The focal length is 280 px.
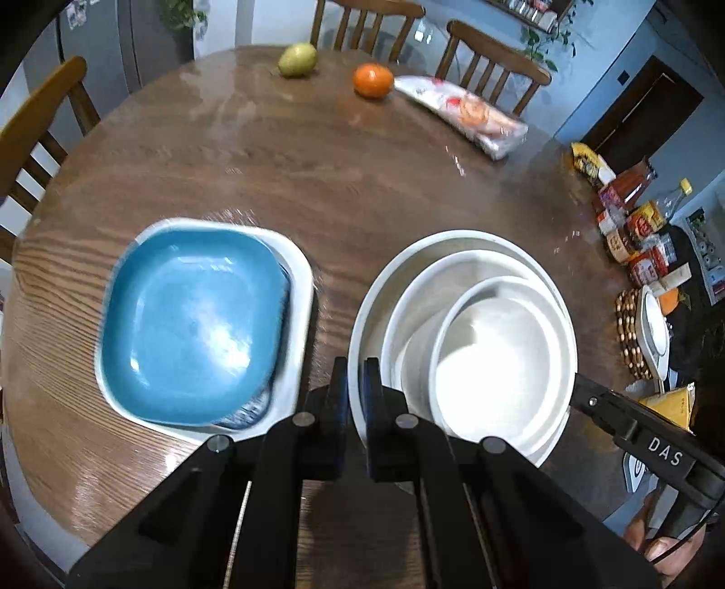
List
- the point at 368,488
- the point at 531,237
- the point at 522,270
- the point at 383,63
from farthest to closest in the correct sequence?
the point at 383,63
the point at 531,237
the point at 368,488
the point at 522,270

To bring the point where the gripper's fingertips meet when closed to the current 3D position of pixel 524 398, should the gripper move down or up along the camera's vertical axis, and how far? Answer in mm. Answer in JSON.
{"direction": "down", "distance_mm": 23}

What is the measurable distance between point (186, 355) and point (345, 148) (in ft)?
0.855

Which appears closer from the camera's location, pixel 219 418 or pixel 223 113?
pixel 219 418

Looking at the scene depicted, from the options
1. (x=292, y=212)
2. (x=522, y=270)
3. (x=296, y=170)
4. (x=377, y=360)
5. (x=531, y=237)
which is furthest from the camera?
(x=531, y=237)

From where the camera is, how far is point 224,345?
0.168m

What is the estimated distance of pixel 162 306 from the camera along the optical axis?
161 mm

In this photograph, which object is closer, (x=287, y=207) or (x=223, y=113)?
(x=287, y=207)

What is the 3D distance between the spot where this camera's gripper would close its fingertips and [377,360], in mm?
21

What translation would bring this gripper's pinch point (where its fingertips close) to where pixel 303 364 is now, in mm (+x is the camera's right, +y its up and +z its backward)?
(-42, -13, -57)

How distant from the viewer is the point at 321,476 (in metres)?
0.066

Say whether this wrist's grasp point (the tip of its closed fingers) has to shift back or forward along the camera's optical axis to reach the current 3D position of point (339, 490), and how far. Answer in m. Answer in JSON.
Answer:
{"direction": "forward", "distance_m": 0.027}

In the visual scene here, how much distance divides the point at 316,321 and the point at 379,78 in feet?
1.160

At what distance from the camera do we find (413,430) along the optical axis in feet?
0.244

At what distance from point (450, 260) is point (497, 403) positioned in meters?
0.083

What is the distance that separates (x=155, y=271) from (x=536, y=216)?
44.7 centimetres

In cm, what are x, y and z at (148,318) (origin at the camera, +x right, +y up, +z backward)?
(-15.5, -1.6, -15.5)

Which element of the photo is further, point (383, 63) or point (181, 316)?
point (383, 63)

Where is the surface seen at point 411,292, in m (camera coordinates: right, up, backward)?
(0.021, 0.002, -0.121)

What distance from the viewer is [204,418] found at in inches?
5.33

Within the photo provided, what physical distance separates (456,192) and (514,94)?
1368 mm

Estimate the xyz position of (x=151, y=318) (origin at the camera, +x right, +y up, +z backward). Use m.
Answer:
(-0.152, -0.016, -0.155)

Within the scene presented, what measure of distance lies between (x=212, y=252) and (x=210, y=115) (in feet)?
0.778

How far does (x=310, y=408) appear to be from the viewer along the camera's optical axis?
0.285ft

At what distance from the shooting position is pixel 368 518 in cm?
15.3

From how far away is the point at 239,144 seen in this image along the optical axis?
25.2 centimetres

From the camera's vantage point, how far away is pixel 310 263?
21.8cm
